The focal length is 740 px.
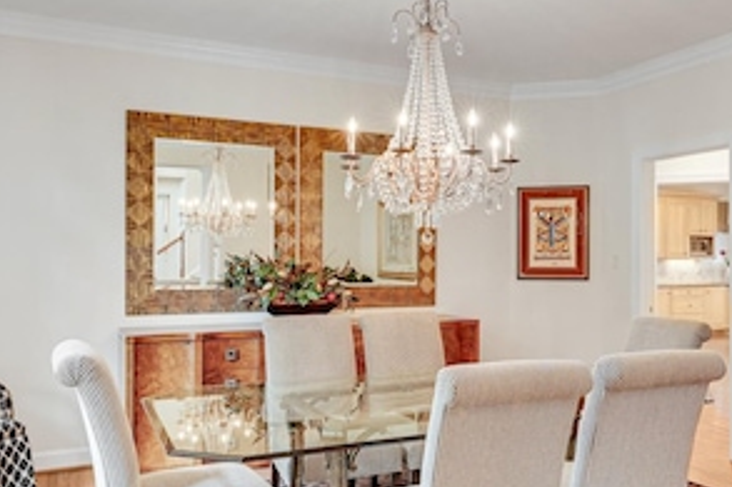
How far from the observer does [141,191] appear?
4.78 m

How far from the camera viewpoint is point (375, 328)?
3.72 meters

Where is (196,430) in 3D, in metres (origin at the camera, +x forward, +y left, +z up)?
(2.57, 0.57, -0.64)

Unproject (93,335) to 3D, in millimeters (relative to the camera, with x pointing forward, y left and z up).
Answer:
(4661, 1633, -568)

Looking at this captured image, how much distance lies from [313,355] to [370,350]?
31cm

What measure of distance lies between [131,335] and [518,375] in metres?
3.04

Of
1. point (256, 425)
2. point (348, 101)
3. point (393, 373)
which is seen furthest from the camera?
point (348, 101)

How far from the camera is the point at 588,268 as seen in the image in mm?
5545

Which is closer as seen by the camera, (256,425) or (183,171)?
(256,425)

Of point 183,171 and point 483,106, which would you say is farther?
point 483,106

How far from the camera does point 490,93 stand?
19.0 ft

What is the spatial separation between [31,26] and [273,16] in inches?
56.2

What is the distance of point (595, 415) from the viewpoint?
2.14 meters

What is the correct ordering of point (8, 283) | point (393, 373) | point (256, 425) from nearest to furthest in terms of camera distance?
point (256, 425), point (393, 373), point (8, 283)

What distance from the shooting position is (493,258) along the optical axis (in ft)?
19.0

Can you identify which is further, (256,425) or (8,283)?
(8,283)

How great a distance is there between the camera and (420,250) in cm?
557

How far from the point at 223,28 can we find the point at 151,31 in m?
0.46

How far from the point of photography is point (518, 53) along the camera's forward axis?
4.93m

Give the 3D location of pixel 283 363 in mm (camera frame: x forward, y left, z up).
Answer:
(3488, 370, -562)

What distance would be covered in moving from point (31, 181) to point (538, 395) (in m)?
3.63

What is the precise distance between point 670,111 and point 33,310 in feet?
14.0

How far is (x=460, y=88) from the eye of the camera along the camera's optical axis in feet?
18.7
